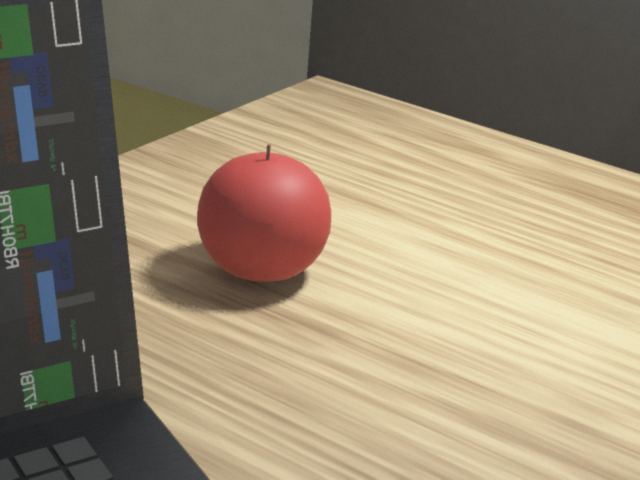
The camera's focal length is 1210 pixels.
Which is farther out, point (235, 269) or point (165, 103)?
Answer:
Point (165, 103).
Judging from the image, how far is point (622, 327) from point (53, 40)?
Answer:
Approx. 391 mm.
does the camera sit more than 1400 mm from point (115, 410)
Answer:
No.
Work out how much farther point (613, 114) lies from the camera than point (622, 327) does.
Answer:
Approx. 217 mm.
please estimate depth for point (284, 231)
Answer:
Approx. 724 mm.
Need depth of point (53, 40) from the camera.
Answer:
Approx. 567 mm.
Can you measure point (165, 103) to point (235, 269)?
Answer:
Approx. 2556 mm.
